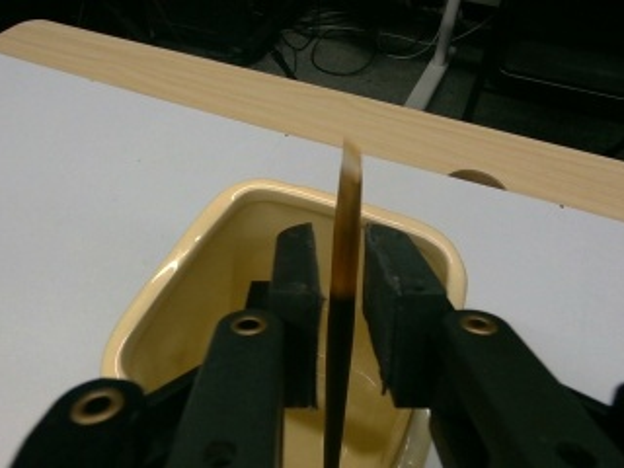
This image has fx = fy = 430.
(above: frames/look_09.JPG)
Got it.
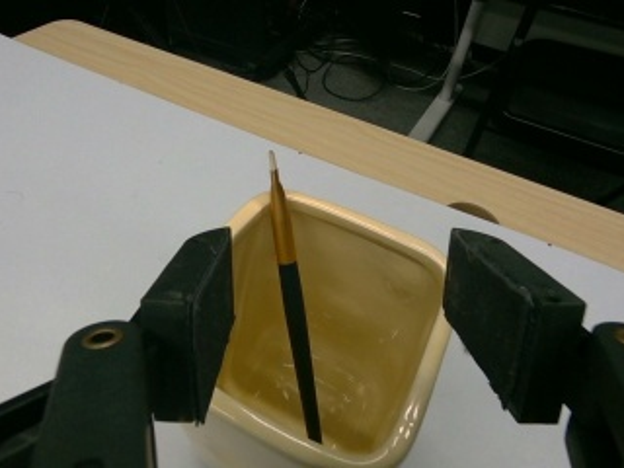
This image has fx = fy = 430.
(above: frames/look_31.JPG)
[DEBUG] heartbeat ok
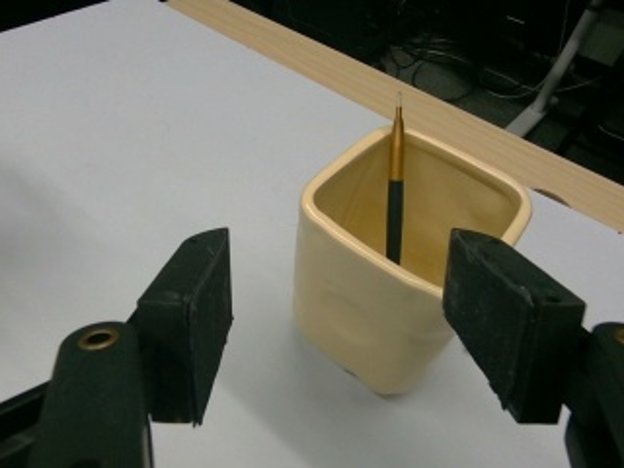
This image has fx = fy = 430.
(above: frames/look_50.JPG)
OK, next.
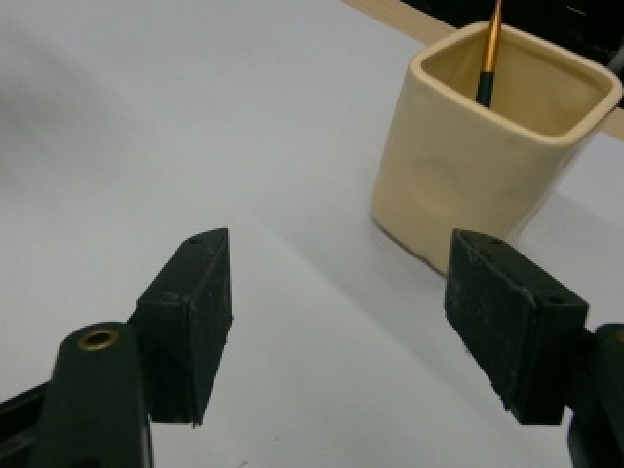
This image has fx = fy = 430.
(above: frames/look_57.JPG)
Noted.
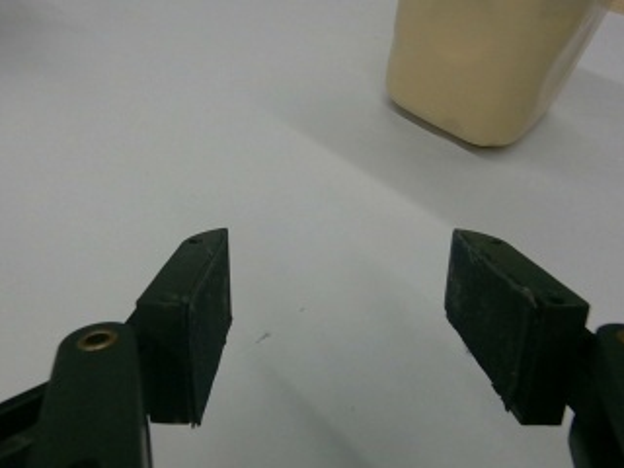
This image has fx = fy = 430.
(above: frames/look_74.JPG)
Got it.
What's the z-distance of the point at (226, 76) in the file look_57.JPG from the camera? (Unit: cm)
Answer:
Approx. 37.1 cm.
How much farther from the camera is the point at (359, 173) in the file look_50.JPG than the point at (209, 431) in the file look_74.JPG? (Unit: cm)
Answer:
7.0 cm.
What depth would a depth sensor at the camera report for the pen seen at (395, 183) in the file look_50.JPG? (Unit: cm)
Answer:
Approx. 21.2 cm.
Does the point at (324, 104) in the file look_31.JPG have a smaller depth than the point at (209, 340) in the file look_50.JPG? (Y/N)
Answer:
N.
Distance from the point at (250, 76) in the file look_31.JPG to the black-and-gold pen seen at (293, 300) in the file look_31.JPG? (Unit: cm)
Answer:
Approx. 158.0 cm.
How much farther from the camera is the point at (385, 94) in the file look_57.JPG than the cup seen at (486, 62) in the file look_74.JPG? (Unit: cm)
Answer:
18.2 cm.
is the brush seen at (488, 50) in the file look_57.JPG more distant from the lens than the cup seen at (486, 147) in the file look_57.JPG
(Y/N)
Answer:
Y.
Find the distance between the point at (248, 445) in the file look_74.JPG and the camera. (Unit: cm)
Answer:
Approx. 14.1 cm.
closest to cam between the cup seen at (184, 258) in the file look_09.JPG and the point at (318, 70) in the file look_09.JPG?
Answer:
The cup seen at (184, 258) in the file look_09.JPG.
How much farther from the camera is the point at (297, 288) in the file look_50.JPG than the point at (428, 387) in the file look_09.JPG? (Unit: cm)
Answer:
14.3 cm.
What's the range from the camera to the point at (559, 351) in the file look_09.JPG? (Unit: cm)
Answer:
Approx. 22.2 cm.
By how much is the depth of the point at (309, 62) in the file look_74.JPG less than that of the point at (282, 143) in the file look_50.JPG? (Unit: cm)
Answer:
8.8 cm.
